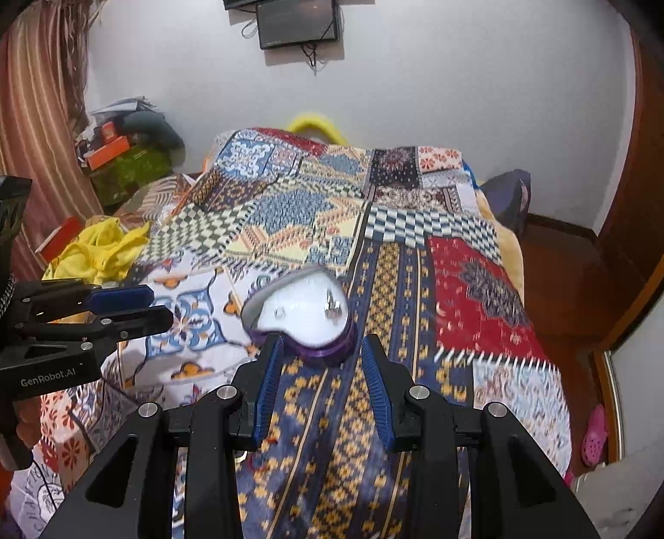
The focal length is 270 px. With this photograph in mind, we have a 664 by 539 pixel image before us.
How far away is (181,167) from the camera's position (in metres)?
1.579

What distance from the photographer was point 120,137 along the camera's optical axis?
102.0cm

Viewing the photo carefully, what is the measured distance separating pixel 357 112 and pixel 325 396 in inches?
54.56

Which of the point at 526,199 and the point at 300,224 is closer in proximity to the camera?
the point at 300,224

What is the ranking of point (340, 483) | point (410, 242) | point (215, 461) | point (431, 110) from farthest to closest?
point (431, 110)
point (410, 242)
point (340, 483)
point (215, 461)

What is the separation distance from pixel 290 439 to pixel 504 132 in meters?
1.599

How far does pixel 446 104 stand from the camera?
1.080 metres

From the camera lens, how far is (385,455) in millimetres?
148

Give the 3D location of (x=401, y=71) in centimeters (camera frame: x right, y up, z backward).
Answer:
(35.8, 98.0, -101.3)

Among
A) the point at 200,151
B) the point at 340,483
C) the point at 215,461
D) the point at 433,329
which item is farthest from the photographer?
the point at 200,151

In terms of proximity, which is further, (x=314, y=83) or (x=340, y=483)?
(x=314, y=83)

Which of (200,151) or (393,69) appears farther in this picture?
(200,151)

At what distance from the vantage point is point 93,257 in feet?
1.556

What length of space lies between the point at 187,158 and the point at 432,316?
1873 millimetres

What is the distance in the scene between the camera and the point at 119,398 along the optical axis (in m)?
0.159

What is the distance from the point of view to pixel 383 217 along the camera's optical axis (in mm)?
376

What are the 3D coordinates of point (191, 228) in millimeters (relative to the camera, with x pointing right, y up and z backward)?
(-271, 82, -460)

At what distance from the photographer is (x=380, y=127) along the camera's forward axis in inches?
49.34

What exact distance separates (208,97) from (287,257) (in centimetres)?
151.5

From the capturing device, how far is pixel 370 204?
0.405 metres

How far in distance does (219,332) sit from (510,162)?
163.1cm

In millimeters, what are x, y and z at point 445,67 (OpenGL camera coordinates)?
(576, 996, -941)

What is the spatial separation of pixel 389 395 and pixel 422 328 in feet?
0.546
